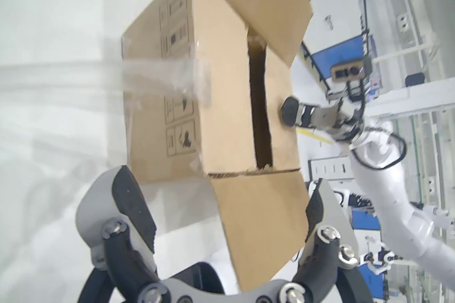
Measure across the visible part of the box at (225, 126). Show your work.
Actual size: about 27.7 cm
Opposite edges: (127, 126), (284, 126)
Apparent size = 284 - 127 = 157 px
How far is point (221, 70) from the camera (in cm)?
22.3
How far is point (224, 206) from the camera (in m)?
0.184
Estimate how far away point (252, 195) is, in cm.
23.0
